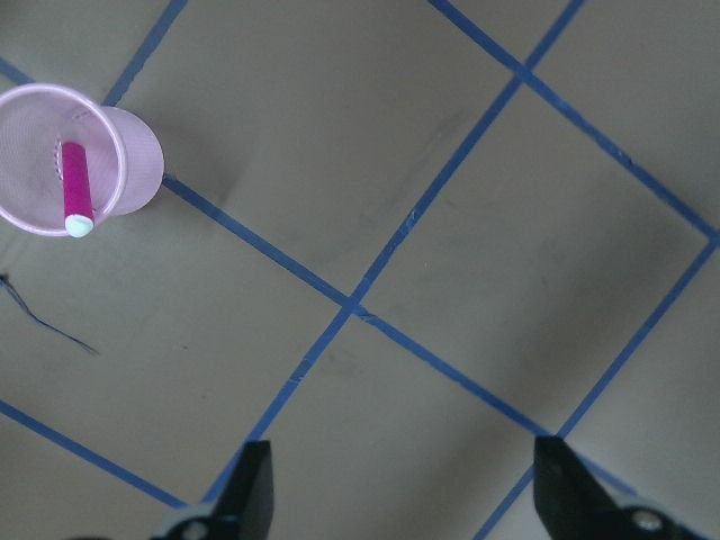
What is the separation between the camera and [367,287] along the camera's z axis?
449 mm

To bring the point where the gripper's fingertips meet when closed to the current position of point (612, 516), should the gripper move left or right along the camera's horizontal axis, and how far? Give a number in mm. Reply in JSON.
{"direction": "right", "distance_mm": 40}

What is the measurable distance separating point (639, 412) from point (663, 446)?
47 millimetres

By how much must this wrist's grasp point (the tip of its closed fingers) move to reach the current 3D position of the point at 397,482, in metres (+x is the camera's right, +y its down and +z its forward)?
(0.022, 0.140, 0.330)

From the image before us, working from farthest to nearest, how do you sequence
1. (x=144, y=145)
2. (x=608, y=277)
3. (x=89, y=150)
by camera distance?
(x=608, y=277)
(x=89, y=150)
(x=144, y=145)

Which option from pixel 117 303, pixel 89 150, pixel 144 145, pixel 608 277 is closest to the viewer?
pixel 144 145

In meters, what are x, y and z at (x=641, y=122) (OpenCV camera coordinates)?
(0.235, -0.126, 0.437)

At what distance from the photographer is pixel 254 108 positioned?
1.349 ft

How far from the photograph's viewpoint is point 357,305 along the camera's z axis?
452mm

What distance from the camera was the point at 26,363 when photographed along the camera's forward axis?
43.8 centimetres

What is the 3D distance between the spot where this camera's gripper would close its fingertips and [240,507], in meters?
0.060

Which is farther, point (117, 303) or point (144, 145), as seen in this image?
point (117, 303)

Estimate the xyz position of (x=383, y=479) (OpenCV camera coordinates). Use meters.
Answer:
(0.020, 0.195, 0.489)

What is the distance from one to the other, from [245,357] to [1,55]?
0.297m

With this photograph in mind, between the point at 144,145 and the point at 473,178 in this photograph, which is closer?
the point at 144,145

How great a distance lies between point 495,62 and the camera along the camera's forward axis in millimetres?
418

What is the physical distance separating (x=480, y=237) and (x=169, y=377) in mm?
294

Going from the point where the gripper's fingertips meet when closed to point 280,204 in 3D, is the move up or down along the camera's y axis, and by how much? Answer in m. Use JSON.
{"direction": "up", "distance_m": 0.113}

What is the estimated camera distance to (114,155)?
1.320 ft

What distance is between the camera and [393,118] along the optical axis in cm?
42.1

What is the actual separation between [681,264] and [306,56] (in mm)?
372

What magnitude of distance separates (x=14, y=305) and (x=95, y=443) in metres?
0.137

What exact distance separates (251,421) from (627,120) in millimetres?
413

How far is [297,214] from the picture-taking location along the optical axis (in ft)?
1.415

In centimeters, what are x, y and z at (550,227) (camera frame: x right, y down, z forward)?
(16.3, -3.8, 45.1)

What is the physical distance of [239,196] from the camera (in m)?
0.424
